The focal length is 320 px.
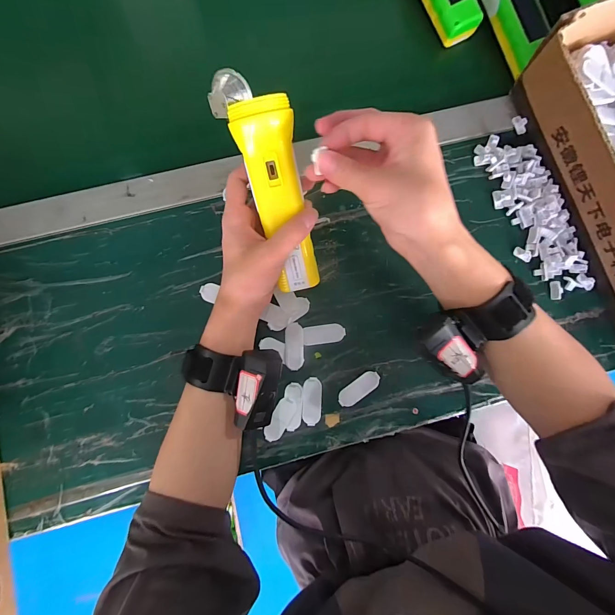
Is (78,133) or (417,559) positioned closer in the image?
(417,559)

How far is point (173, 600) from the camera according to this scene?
0.236 m

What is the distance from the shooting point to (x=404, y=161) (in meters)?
0.226

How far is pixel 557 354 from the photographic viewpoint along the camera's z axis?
250 millimetres

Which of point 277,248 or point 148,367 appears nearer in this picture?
point 277,248

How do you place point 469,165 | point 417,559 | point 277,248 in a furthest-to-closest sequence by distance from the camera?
1. point 469,165
2. point 417,559
3. point 277,248

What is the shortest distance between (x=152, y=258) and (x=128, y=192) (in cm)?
7.7

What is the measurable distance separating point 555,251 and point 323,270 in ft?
0.865

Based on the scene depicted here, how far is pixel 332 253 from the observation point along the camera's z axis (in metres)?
0.361

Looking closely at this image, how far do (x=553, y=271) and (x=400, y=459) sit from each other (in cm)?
29.9

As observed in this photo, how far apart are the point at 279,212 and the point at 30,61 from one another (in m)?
0.471

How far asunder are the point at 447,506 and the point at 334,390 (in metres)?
0.220

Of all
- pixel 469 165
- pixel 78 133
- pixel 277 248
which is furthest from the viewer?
pixel 78 133

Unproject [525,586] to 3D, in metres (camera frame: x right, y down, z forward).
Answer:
(0.166, 0.212, 0.247)

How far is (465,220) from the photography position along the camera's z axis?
373 millimetres

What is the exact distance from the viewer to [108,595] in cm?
25.5

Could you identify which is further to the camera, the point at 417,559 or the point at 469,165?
the point at 469,165

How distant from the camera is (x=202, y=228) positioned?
35.8 cm

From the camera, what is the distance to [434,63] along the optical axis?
0.412 meters

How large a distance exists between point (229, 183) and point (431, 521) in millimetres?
450

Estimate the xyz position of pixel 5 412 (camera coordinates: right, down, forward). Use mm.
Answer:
(-311, 108, 334)

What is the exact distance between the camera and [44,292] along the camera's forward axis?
34.3 cm

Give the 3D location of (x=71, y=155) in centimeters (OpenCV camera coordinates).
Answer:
(-38.1, -24.6, 52.5)
